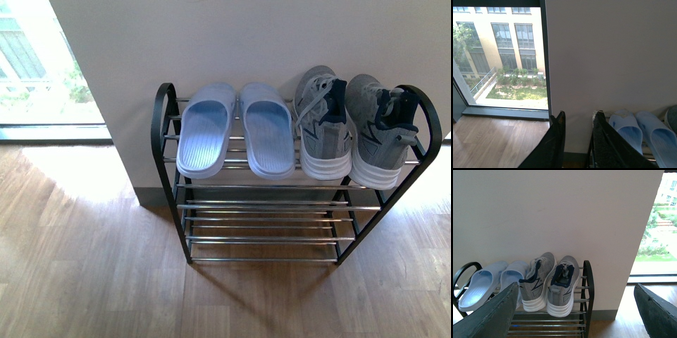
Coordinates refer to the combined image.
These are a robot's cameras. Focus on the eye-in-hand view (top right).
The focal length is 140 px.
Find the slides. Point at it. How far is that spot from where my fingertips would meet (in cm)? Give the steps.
Where the fingertips would meet: at (577, 115), depth ≈ 10.2 cm
Slides: at (651, 127), depth ≈ 45.9 cm
Ahead = object depth - fingertip depth = 45.9 - 10.2 = 35.7 cm
Right of the fingertips ≈ 28.0 cm
Down from the fingertips ≈ 11.8 cm
Straight-line distance = sqrt(ahead^2 + right^2 + down^2) = sqrt(35.7^2 + 28.0^2 + 11.8^2) = 46.9 cm
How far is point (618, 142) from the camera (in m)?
0.07
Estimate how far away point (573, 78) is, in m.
0.49
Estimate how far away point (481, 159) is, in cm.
86.1
